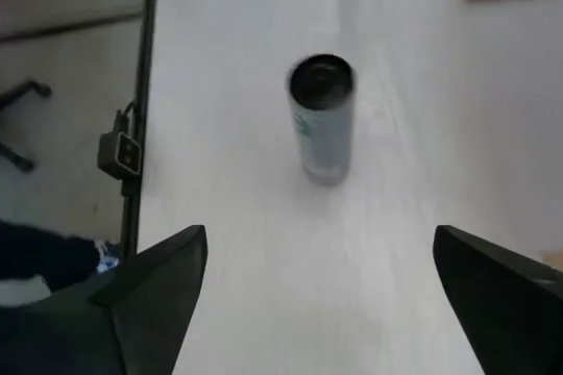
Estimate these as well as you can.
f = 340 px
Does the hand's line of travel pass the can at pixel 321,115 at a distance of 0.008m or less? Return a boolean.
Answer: False
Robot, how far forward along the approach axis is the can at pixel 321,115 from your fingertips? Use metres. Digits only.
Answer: 0.178
